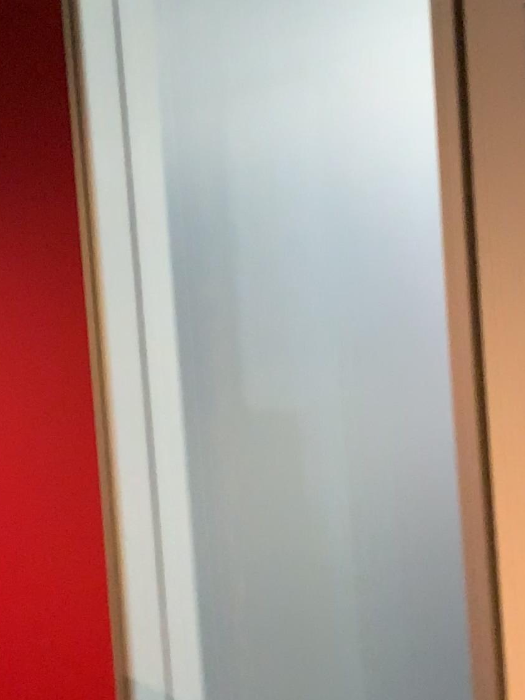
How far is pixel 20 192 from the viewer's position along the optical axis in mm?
1086

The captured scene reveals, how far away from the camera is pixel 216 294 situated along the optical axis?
104cm

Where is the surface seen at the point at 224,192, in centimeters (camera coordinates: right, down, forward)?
(-4, -16, 103)

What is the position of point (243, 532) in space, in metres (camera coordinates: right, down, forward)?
(-0.02, 0.19, 1.05)

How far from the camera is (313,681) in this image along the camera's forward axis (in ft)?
3.24

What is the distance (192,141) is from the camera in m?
1.03

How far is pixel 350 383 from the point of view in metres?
0.86

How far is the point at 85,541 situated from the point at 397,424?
43cm

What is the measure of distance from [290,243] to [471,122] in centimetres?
31

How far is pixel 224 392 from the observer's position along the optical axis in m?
1.05

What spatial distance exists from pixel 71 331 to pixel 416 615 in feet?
1.53

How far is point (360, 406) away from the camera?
2.81ft

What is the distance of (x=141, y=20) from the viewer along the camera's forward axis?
102 cm

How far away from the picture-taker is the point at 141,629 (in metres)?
1.04

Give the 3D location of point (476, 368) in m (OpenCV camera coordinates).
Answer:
(0.14, 0.01, 0.66)
